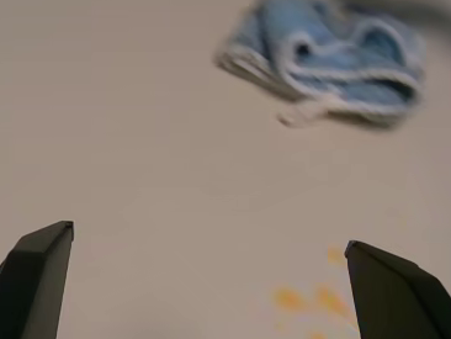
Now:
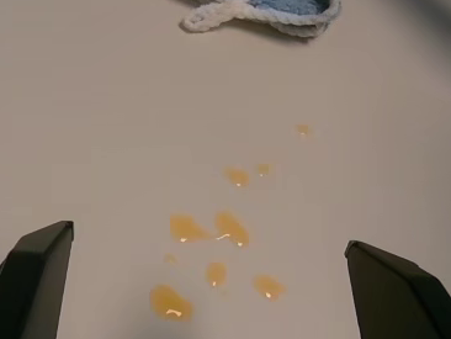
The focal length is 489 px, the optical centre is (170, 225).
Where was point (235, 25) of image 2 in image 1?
[330, 118]
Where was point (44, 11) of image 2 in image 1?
[167, 114]
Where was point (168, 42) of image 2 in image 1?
[269, 135]
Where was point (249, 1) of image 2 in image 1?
[340, 97]
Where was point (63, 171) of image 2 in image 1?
[185, 249]
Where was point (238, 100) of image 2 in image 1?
[332, 185]
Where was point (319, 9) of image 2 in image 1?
[406, 101]
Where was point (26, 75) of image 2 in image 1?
[153, 168]
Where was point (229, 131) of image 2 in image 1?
[325, 213]
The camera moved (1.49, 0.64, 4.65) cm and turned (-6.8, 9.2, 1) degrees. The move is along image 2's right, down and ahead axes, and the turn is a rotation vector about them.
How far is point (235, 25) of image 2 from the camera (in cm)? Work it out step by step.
In image 1: (330, 118)
Lens distortion: small
Corrected for the turn = (330, 118) rotated by (6.8, -9.2, -1) degrees = (248, 58)
Disparity in y = 58 - 25 = 33 px
Pixels from centre = 58 - 225 = -167 px
Depth = (focal length * move down - pixels from centre * move ahead) / disparity = (489 * 0.64 - (-167) * 4.65) / 33 = (312.96 - (-776.55)) / 33 = 1089.51 / 33 = 33.0 cm
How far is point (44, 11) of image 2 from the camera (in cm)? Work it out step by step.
In image 1: (167, 114)
Lens distortion: small
Corrected for the turn = (167, 114) rotated by (6.8, -9.2, -1) degrees = (84, 50)
Disparity in x = 84 - 44 = 40 px
Pixels from centre = 84 - 170 = -86 px
Depth = (focal length * move right - pixels from centre * move ahead) / disparity = (489 * 1.49 - (-86) * 4.65) / 40 = (728.61 - (-399.9)) / 40 = 1128.51 / 40 = 28.2 cm
